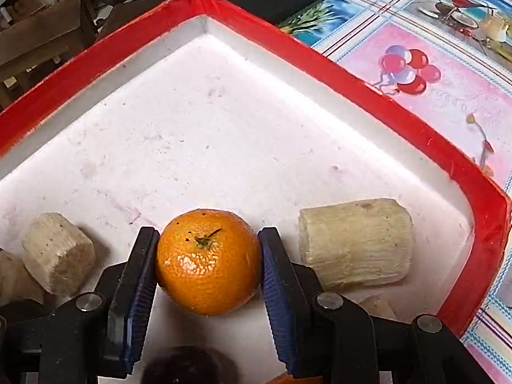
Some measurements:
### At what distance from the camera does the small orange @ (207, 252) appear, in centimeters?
Close to 10 cm.

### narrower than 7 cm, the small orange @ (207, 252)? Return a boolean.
True

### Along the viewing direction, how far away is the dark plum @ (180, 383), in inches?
That's 3 in.

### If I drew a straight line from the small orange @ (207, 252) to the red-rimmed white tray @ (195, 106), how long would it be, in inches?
They're about 4 in apart.

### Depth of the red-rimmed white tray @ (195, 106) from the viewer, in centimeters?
About 18 cm.

